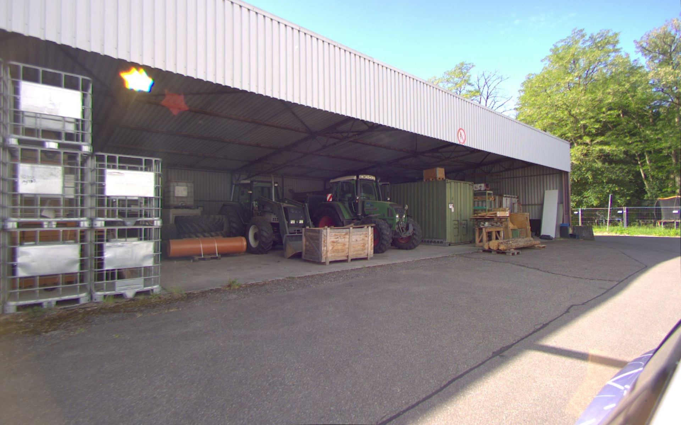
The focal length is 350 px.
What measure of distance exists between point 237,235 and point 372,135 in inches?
315

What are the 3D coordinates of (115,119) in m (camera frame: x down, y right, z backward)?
(-3.13, -8.08, -12.89)

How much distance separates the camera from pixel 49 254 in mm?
5183

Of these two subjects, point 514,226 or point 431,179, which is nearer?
point 431,179

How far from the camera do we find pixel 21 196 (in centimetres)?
589

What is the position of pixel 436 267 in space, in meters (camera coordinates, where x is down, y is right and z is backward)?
(1.52, 2.69, -9.40)

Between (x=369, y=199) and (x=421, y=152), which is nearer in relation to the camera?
(x=369, y=199)

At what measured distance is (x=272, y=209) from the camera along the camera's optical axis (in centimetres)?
1259

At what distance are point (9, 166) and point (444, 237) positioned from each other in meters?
14.4

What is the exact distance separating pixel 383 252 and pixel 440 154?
12.0m

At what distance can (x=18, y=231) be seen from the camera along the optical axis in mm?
6149

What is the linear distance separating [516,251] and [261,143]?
39.2 ft

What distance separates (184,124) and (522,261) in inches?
509

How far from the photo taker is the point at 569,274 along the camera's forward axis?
8216 mm

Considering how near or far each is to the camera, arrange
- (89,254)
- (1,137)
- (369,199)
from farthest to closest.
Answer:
(369,199), (89,254), (1,137)

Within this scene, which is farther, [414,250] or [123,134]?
[123,134]

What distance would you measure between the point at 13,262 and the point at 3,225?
54cm

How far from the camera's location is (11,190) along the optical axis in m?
5.32

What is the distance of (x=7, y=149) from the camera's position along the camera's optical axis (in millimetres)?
5043

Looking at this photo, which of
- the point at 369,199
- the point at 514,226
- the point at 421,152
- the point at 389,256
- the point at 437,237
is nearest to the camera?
the point at 389,256

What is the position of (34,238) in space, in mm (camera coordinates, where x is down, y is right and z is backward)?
(502, -5282, -6180)

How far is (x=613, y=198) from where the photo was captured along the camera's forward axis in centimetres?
2840

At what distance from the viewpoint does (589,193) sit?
98.1 feet
